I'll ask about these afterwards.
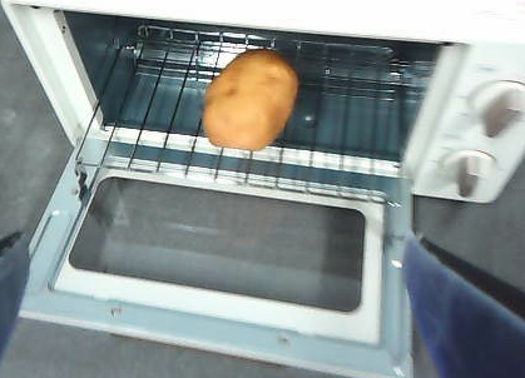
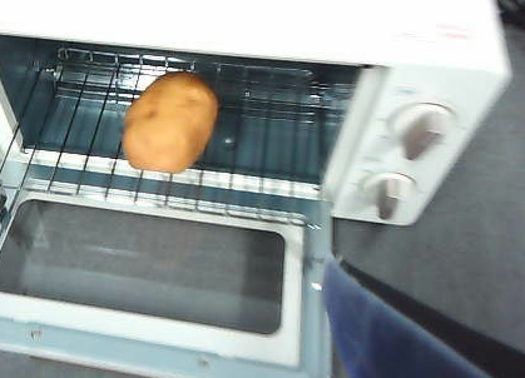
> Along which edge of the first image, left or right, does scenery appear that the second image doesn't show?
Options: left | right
left
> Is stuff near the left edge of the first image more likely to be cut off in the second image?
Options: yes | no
yes
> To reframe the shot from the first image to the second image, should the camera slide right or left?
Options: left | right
right
